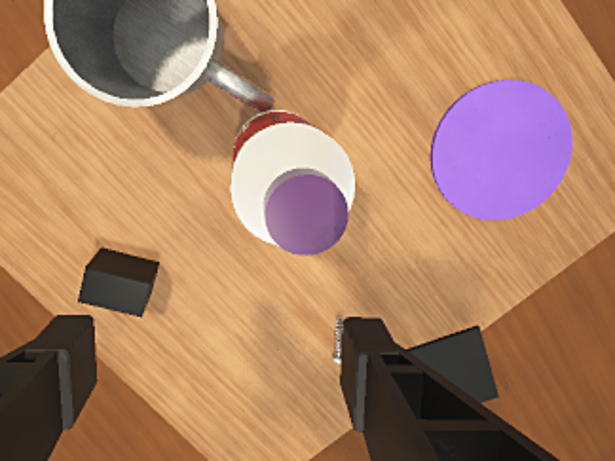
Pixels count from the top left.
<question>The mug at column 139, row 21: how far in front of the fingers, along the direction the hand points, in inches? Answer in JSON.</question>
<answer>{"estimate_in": 7.4}</answer>
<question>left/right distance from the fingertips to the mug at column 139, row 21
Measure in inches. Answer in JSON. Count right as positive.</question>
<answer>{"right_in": -2.3}</answer>
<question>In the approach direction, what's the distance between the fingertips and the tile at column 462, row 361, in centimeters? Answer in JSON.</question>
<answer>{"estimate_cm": 20.4}</answer>
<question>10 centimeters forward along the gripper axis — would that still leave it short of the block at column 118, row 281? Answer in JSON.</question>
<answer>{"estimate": true}</answer>
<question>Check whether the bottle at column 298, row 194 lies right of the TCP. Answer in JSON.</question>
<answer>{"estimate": true}</answer>
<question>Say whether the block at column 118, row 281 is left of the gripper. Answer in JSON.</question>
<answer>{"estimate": true}</answer>
